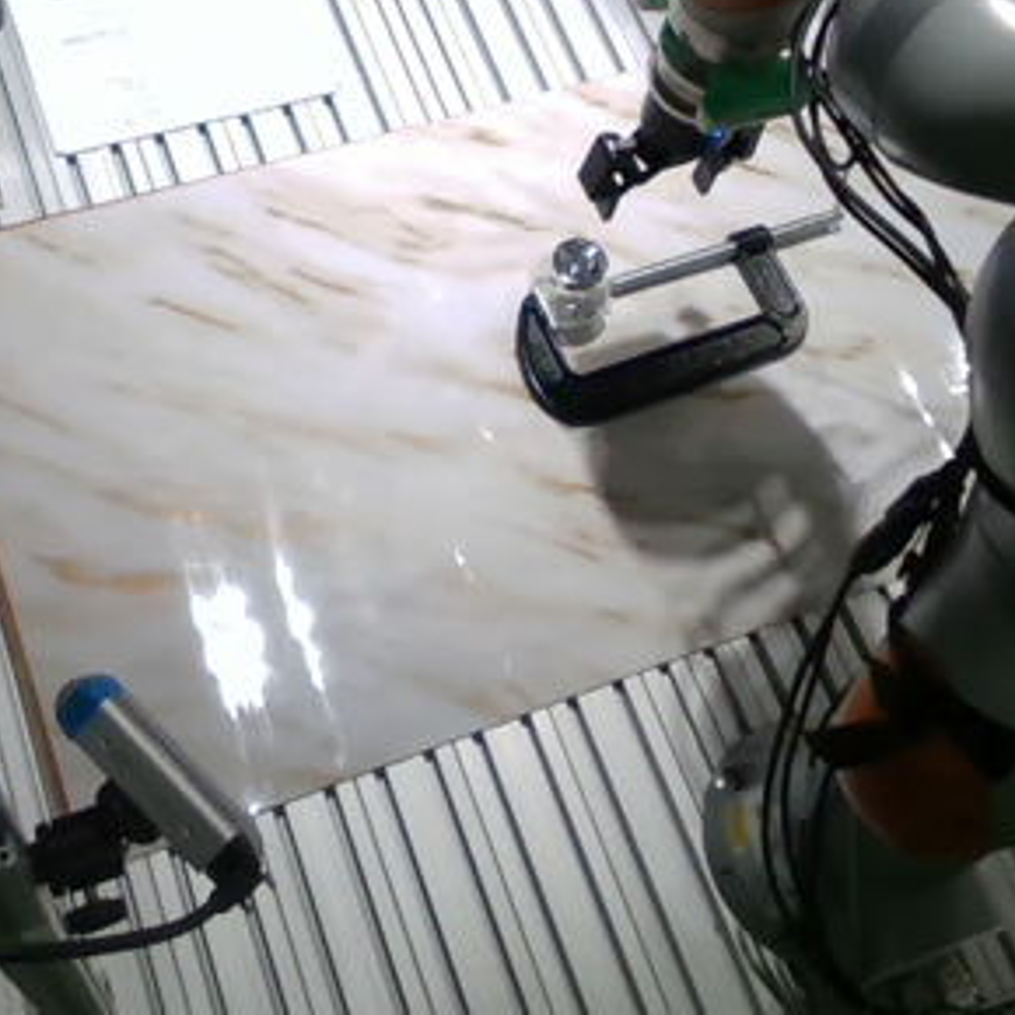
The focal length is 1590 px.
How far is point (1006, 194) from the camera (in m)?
0.867
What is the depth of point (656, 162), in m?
1.263
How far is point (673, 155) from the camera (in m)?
1.256
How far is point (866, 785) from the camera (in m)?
0.977
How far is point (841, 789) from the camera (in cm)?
99.5
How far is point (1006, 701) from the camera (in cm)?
90.6
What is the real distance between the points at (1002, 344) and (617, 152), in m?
0.527
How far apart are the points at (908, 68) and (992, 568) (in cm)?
28.1
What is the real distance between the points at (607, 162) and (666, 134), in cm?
5.3
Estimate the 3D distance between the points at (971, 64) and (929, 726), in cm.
38.4
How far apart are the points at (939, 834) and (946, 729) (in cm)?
8.0
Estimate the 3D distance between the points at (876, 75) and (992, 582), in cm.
29.0
